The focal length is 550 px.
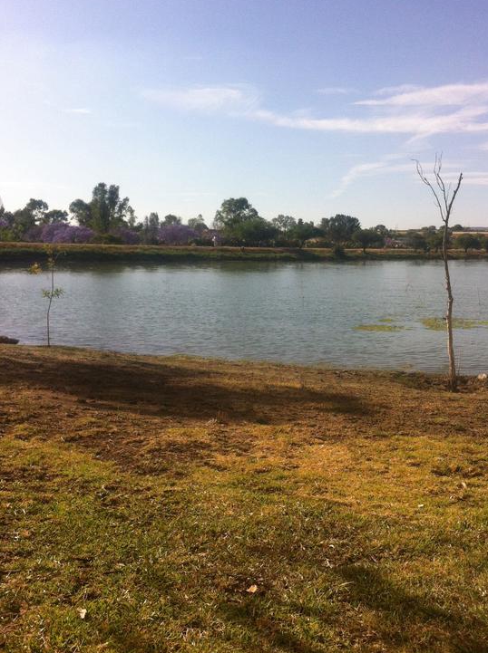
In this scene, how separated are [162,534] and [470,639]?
2.55 m

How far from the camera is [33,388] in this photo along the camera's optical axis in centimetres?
1187

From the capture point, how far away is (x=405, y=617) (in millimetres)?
4049

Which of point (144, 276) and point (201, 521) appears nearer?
point (201, 521)

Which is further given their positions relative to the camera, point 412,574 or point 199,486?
point 199,486

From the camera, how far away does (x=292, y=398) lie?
13.0 meters

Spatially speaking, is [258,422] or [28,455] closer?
[28,455]

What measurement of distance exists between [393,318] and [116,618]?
3278 centimetres

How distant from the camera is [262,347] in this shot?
2479 cm

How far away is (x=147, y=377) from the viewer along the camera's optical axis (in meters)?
14.9

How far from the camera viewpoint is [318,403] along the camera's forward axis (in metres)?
12.5

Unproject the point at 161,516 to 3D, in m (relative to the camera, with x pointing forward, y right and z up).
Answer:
(5.38, -0.79, -1.83)

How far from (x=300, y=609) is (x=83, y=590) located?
61.8 inches

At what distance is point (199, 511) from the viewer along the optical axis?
18.2 feet

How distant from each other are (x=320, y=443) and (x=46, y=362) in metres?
9.63

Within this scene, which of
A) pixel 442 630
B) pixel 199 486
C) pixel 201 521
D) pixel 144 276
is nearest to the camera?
pixel 442 630

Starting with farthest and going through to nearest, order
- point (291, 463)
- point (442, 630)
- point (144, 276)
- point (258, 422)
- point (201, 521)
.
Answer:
point (144, 276) > point (258, 422) > point (291, 463) > point (201, 521) > point (442, 630)

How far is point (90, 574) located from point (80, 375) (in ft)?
33.7

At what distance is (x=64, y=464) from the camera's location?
21.8 feet

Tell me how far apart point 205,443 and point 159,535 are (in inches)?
131

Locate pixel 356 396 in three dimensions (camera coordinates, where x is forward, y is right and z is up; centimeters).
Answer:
(1356, 276, -171)

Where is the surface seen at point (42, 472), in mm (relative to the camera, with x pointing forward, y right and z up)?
(6329, -2281, -1651)

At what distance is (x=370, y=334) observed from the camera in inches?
1120
